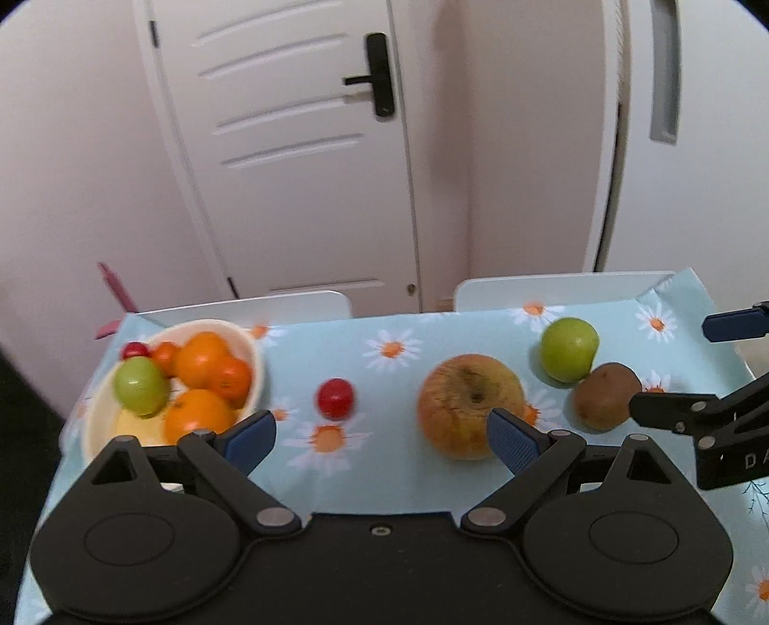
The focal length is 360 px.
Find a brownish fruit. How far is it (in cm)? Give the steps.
Position in the image: (468, 385)
Edge pixels: (435, 447), (501, 362)
Size in pixels = sqrt((501 - 435)^2 + (447 - 362)^2) = 108 px
Actual size: about 7.1 cm
Distance = focal length * actual size / size in pixels = 360 * 7.1 / 108 = 23.7 cm
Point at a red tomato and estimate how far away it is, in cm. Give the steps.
Position in the image: (335, 398)
Edge pixels: (328, 418), (341, 379)
Size in pixels = sqrt((341 - 328)^2 + (418 - 379)^2) = 41 px
Actual size: about 3.3 cm
Distance = focal length * actual size / size in pixels = 360 * 3.3 / 41 = 29.0 cm
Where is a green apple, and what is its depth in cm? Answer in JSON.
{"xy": [142, 389], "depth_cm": 27.6}
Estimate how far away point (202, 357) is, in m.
0.290
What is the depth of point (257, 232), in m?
1.255
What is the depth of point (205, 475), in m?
0.072
